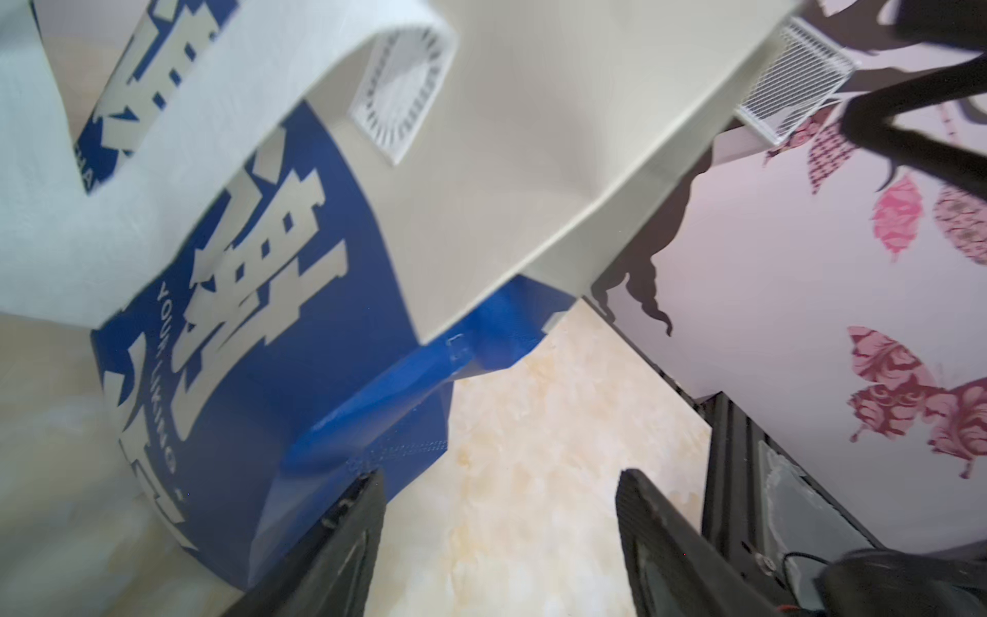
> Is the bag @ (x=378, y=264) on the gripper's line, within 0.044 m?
nope
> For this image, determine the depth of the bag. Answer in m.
I'd say 0.070 m.
